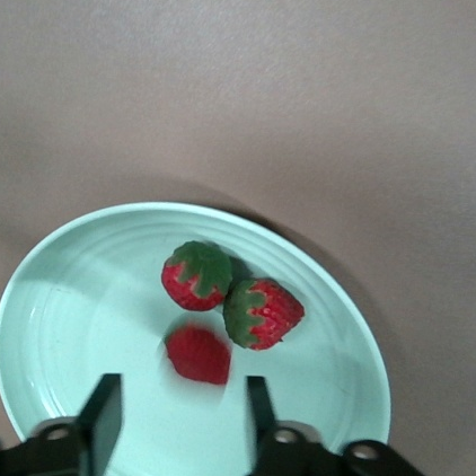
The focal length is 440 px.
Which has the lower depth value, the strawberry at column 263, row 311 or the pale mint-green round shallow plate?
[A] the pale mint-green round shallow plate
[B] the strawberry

B

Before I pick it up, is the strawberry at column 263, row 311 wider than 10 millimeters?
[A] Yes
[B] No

A

